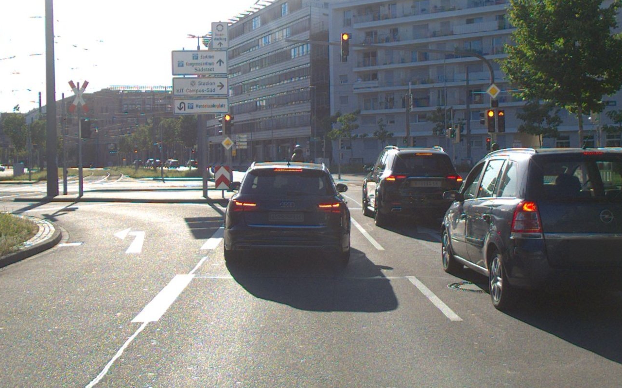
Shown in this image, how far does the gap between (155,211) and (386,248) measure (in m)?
10.9

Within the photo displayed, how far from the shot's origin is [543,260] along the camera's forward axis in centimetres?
746

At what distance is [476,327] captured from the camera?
7.22 meters

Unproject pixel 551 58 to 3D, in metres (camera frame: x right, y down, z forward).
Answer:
(5.99, -3.22, 19.43)

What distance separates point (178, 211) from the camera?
875 inches

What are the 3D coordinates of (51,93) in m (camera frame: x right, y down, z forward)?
(-10.87, -4.01, 32.66)

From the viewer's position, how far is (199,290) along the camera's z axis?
29.6ft

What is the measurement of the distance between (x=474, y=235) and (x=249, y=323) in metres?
3.36

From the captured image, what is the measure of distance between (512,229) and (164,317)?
135 inches

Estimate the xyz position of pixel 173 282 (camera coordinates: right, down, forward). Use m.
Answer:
(-1.70, 1.04, 9.74)

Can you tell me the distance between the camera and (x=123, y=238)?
15.7m

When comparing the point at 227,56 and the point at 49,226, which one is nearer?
the point at 49,226

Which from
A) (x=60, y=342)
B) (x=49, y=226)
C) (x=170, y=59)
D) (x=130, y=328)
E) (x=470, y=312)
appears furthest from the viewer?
(x=170, y=59)

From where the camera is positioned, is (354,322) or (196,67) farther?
(196,67)

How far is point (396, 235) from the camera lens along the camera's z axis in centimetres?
1567

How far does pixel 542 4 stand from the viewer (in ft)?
67.4

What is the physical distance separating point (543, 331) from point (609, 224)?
1118mm

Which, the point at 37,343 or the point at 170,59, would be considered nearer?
the point at 37,343

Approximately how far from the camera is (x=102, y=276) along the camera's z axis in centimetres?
1050

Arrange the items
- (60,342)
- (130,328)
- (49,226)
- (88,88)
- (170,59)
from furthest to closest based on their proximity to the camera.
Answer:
(88,88) > (170,59) > (49,226) > (130,328) > (60,342)

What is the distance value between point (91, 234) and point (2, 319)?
937cm

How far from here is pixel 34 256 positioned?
13227 mm

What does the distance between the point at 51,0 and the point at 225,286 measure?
26.7m
